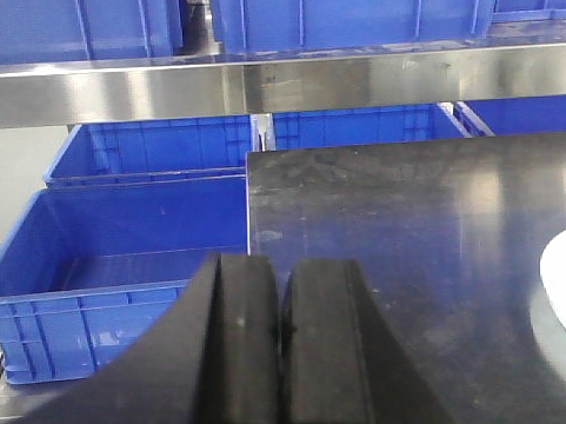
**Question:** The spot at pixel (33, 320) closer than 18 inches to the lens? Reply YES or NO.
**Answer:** NO

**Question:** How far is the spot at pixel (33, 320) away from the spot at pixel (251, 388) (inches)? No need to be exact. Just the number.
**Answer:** 34

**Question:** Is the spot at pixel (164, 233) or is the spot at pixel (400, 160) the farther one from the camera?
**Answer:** spot at pixel (164, 233)

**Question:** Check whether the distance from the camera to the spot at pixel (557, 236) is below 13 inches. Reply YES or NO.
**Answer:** NO

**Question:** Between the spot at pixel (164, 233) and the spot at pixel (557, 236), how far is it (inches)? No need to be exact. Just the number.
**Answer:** 33

